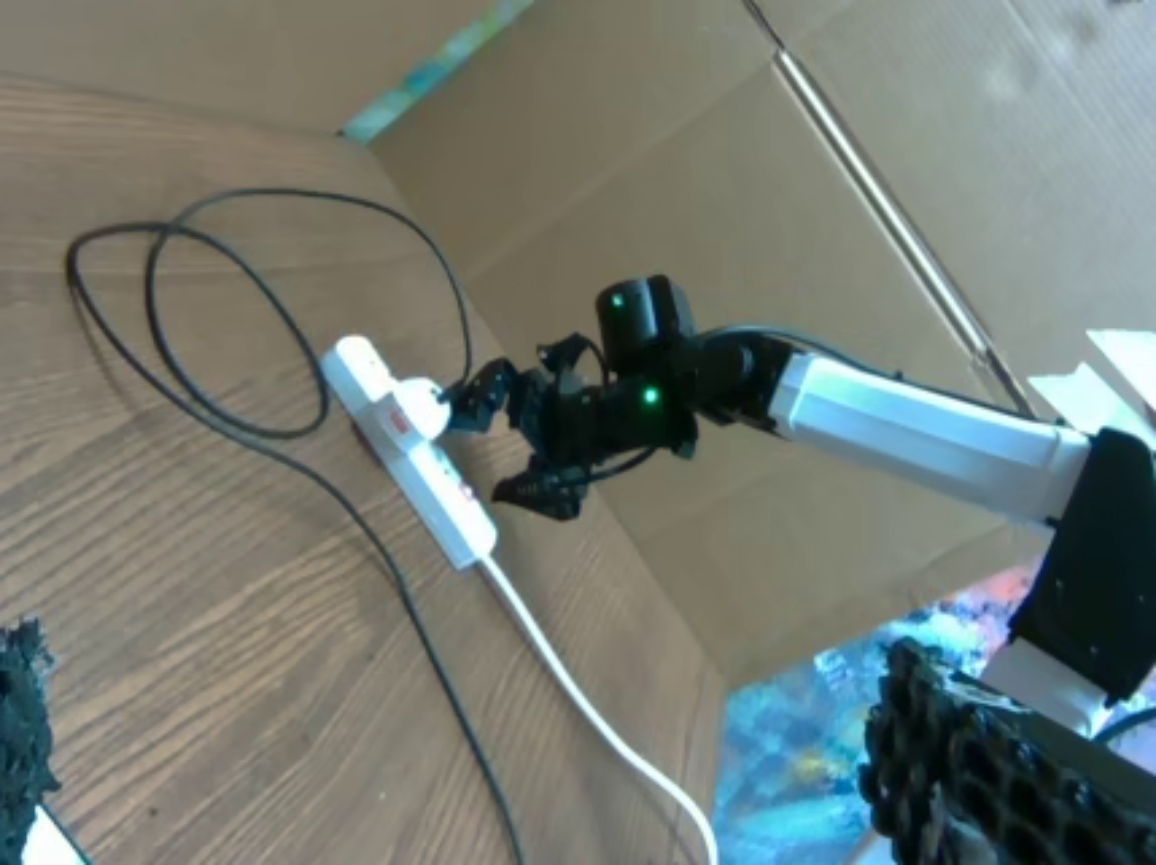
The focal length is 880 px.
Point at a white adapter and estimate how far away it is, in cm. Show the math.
Location: (400, 413)
Endpoints: (350, 337), (494, 546)
Size in the image = sqrt((494 - 350)**2 + (546 - 337)**2) = 254 px
True size ~ 20.5 cm
Distance = focal length * true size / size in the image = 880 * 20.5 / 254 = 71.0 cm
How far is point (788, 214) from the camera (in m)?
0.962
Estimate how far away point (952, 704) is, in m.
0.082
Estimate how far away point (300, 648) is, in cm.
51.0
